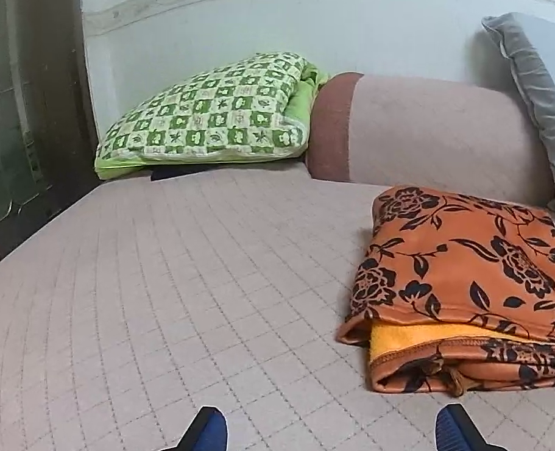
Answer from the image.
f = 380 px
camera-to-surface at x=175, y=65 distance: 1215 mm
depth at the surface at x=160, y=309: 462 mm
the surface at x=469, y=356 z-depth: 277 mm
